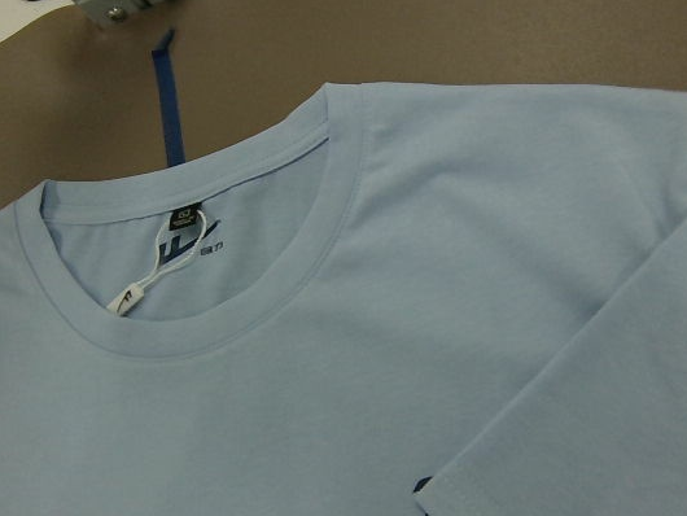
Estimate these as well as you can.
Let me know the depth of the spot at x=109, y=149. 12.8 inches.
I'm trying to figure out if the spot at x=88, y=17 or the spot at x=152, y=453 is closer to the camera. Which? The spot at x=152, y=453.
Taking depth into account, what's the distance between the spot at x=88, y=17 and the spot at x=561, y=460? 13.4 inches.
